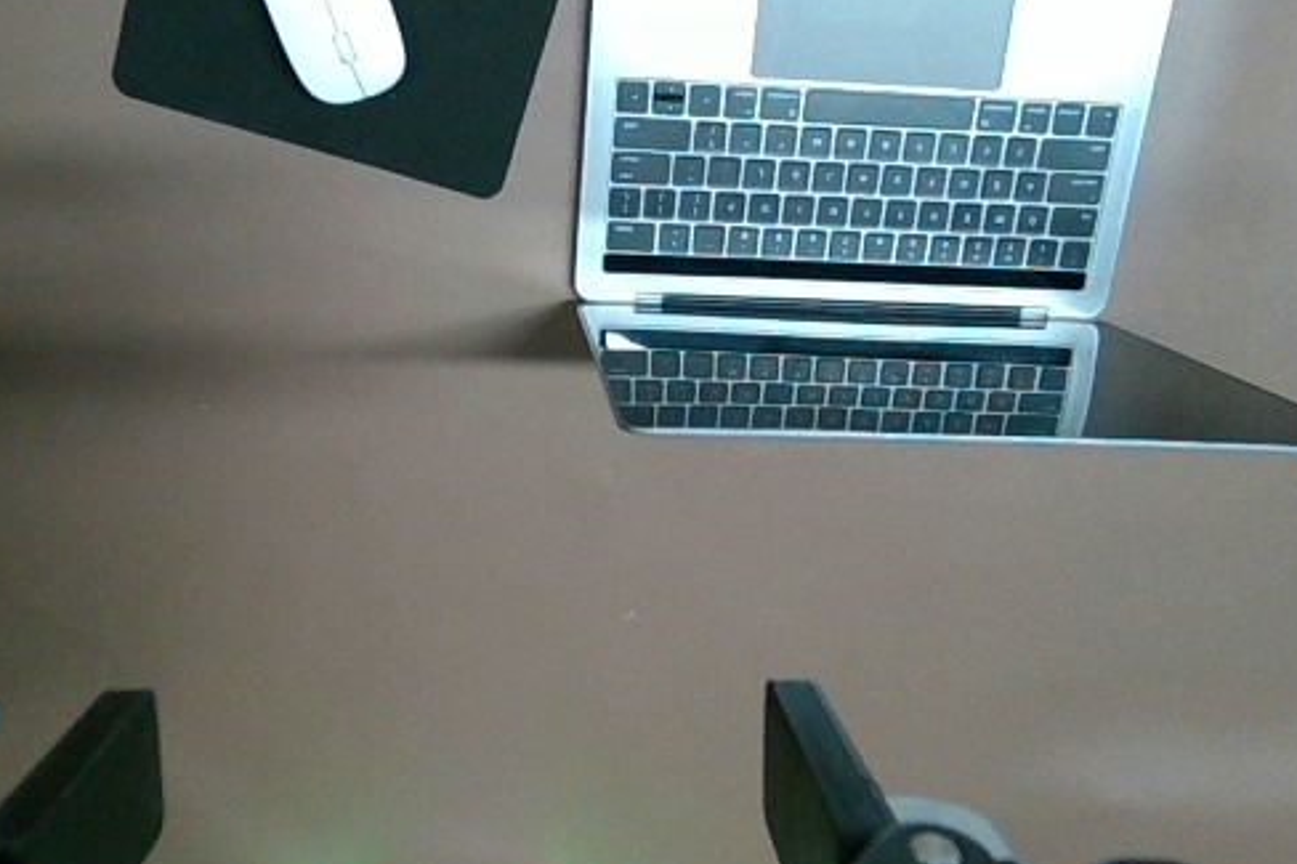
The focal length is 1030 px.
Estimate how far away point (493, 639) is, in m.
0.629
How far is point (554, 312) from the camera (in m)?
0.570
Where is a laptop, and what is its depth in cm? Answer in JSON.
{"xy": [862, 123], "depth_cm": 54.3}
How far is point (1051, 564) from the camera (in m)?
0.634
